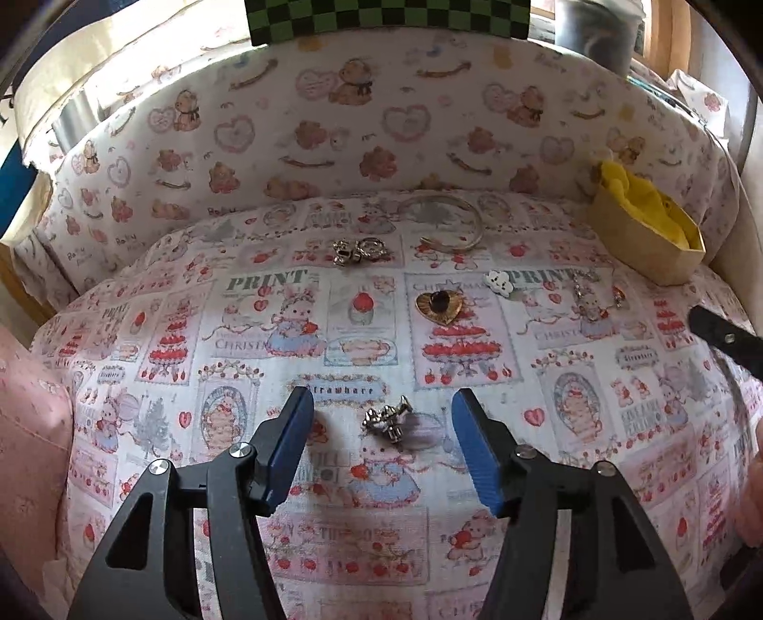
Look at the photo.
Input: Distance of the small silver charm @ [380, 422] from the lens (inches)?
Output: 4.6
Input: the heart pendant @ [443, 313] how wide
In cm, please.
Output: 2.4
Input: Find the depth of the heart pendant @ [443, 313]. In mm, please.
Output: 153
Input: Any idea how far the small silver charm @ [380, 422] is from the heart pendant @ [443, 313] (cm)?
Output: 6.8
